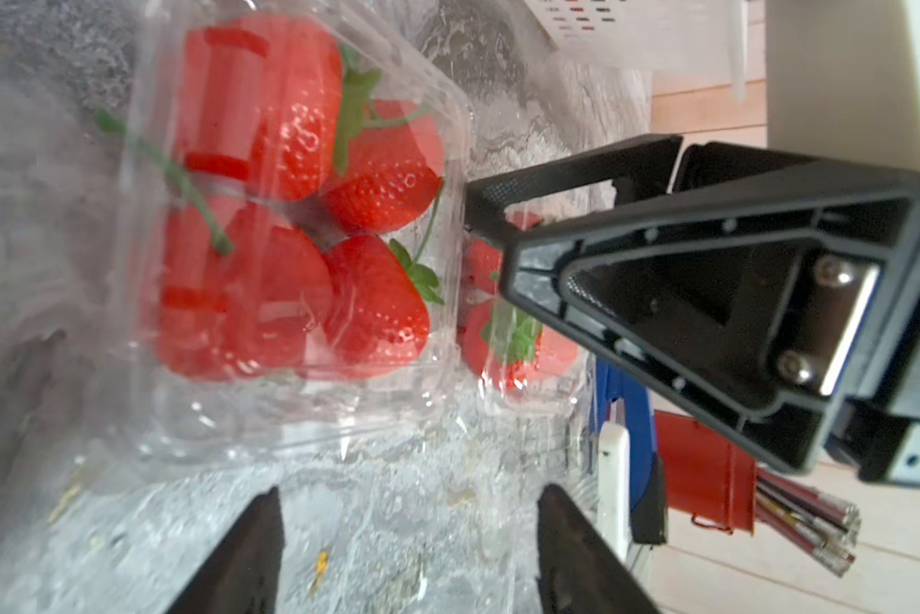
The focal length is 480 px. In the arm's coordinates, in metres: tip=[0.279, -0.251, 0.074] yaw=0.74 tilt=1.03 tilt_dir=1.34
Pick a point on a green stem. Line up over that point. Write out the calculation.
Green stem: pixel (107, 123)
Where the gripper would land: (234, 441)
Gap right in the picture ≈ -0.033 m
Gap up in the picture ≈ 0.075 m
Picture right, in the arm's axes = (cos(yaw), sin(yaw)) = (cos(0.74), sin(0.74)) = (0.738, 0.674)
Picture up, in the arm's axes = (-sin(yaw), cos(yaw)) = (-0.674, 0.738)
Move = gap right × picture right + gap up × picture up = -0.033 × (0.738, 0.674) + 0.075 × (-0.674, 0.738) = (-0.075, 0.033) m
Goal = tip + move = (0.279, -0.251) + (-0.075, 0.033) = (0.204, -0.218) m
Distance to move = √((-0.075)² + 0.033²) = 0.082 m
Lined up before moving (within 0.02 m)? 0.082 ≥ 0.02, so no
